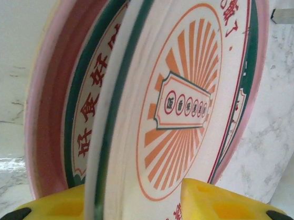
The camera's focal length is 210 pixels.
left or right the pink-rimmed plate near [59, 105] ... Left
